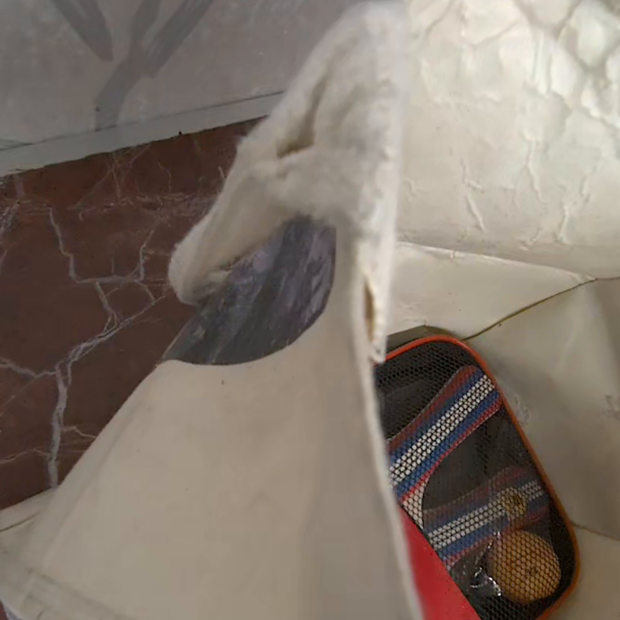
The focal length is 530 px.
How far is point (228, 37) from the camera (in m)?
0.390
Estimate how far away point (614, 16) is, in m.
0.141
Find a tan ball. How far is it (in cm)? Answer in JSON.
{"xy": [523, 563], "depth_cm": 31.4}
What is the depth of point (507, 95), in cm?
16.1
